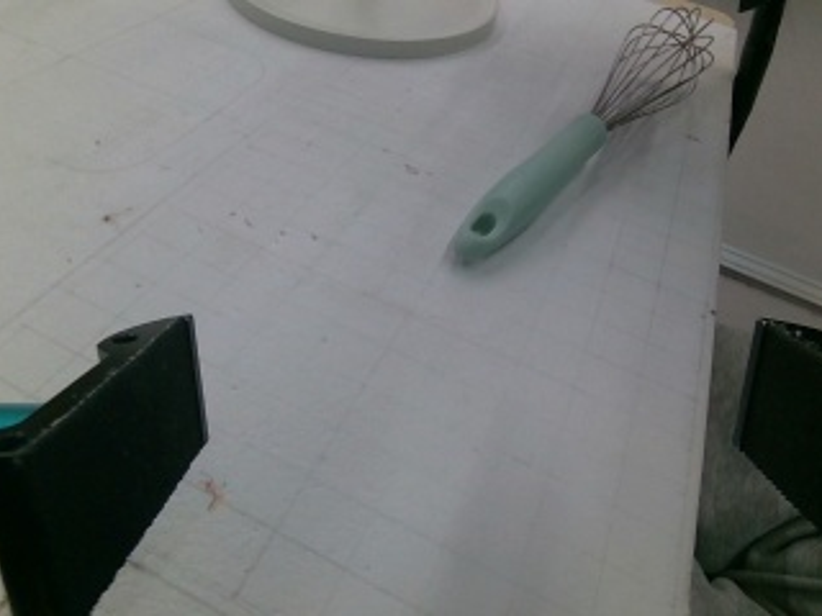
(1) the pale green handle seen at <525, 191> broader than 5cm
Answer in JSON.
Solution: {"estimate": false}
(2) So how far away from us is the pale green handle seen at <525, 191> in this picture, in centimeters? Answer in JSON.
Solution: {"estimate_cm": 26.5}
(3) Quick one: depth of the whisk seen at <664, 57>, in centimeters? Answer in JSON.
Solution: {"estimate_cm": 45.2}
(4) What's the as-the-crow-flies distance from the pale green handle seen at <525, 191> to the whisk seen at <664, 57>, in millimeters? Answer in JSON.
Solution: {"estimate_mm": 283}
